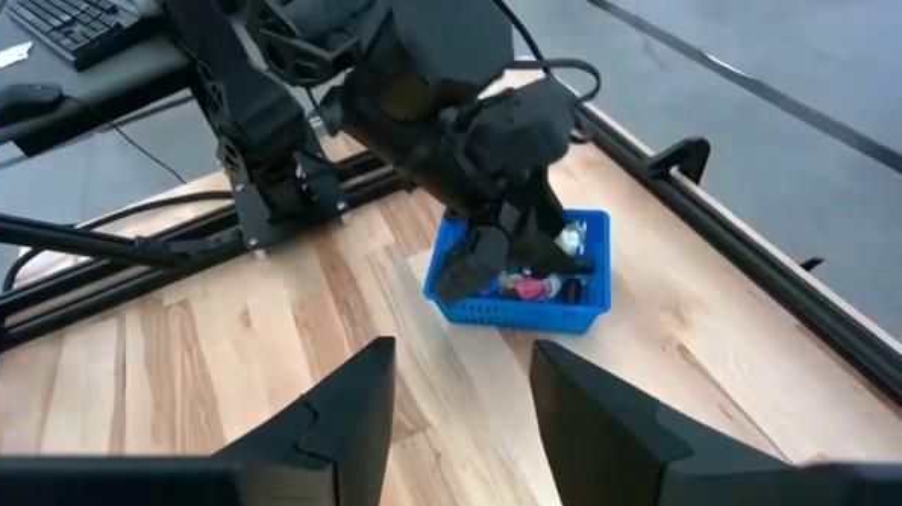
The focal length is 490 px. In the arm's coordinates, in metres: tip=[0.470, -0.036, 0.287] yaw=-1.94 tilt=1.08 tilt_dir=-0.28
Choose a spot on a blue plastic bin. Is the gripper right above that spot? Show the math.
Blue plastic bin: pixel (526, 315)
Going straight down, the gripper lands: below the image
Error right in the image ~ 0.037 m
Error up in the image ~ 0.192 m
Image right, in the arm's axes = (cos(yaw), sin(yaw)) = (cos(-1.94), sin(-1.94)) = (-0.361, -0.933)
Image up, in the arm's axes = (-sin(yaw), cos(yaw)) = (0.933, -0.361)
Move = error right * image right + error up * image up = 0.037 * (-0.361, -0.933) + 0.192 * (0.933, -0.361) = (0.166, -0.104) m
New position = tip + move = (0.470, -0.036) + (0.166, -0.104) = (0.636, -0.140) m
Length of the move = sqrt(0.166**2 + (-0.104)**2) = 0.196 m
Lined up (within 0.02 m)? 0.196 >= 0.02, so no
